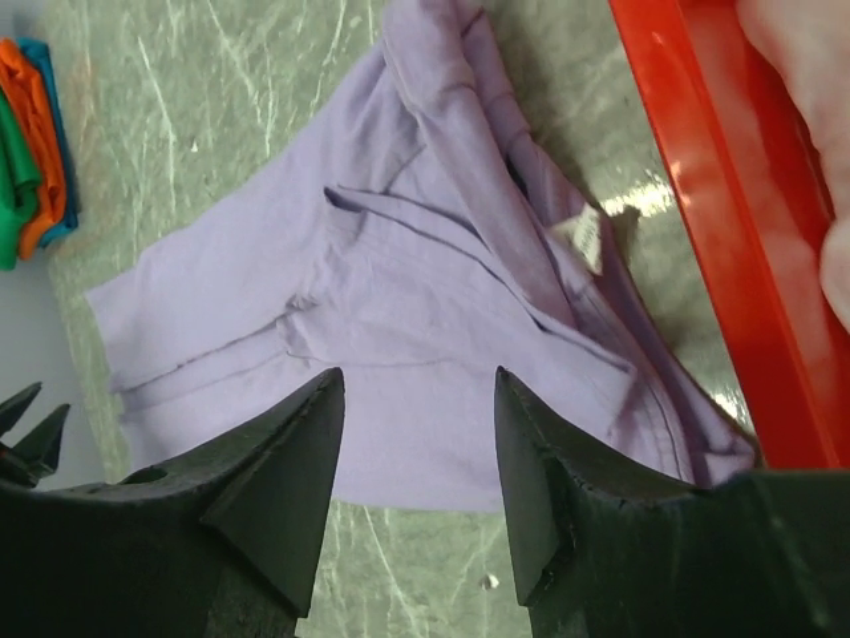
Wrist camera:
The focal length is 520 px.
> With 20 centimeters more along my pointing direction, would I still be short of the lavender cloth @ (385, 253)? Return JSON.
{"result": false}
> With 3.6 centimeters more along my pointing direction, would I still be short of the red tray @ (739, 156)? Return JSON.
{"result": false}
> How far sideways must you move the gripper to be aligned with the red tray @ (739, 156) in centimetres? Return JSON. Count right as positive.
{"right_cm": 7.6}
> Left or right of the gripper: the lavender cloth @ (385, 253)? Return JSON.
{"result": "left"}
